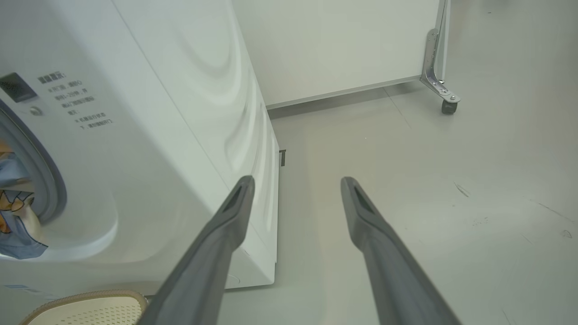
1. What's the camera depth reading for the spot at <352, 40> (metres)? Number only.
0.678
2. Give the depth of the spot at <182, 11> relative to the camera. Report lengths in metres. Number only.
0.253
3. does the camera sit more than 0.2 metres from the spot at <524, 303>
yes
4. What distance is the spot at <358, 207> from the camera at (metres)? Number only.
0.091
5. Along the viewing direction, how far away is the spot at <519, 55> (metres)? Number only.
0.838
